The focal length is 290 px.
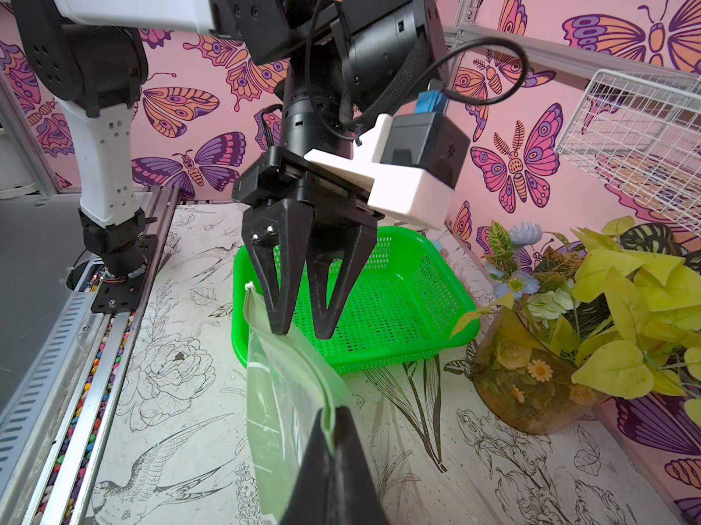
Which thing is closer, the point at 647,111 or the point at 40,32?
the point at 40,32

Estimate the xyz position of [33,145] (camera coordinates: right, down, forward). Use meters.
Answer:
(-0.747, -0.258, 0.643)

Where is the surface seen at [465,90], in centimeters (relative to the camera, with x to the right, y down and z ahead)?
(29.3, -41.6, 77.8)

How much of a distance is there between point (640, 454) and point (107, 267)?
0.915 metres

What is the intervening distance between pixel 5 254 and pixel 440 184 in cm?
84.4

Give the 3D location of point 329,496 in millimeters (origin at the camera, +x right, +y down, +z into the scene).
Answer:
(-5, 47, 64)

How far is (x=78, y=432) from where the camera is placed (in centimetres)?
37.0

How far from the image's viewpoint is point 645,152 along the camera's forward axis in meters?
0.431

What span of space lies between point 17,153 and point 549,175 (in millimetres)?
1162

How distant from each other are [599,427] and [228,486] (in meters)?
0.544

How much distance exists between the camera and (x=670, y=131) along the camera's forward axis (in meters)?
0.409

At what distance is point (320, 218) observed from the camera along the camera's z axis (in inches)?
8.02

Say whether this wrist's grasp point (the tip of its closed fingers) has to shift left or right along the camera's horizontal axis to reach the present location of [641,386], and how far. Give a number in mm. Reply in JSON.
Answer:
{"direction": "right", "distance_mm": 245}

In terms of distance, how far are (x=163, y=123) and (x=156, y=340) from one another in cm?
52.2

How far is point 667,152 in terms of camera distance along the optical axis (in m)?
0.418

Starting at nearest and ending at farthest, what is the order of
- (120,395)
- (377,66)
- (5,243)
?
(377,66) < (120,395) < (5,243)

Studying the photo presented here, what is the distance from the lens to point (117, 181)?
1.357 feet

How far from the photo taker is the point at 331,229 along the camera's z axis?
0.223 m

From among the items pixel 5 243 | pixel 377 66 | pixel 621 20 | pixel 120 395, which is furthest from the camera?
pixel 5 243

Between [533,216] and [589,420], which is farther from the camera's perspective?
[533,216]

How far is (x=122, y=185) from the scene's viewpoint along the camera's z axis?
42.4cm

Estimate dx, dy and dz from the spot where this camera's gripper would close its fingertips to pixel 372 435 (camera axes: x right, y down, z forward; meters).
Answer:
(0.035, 0.178, 0.328)

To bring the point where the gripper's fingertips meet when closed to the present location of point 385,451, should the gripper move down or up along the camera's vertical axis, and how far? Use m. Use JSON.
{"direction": "down", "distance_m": 0.192}

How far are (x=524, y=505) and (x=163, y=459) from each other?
0.463 m

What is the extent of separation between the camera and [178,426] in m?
0.393

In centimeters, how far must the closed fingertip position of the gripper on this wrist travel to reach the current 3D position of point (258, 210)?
14.3
